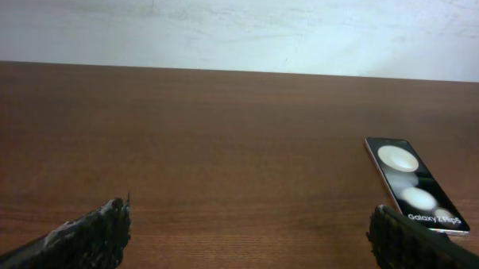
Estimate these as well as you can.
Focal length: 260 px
Input: Going 10 in along the direction the fingers point: short of the phone still? Answer yes or no.
Output: No.
Input: Please say whether the phone lies to the right of the robot's hand. Answer yes or no.
Output: Yes.
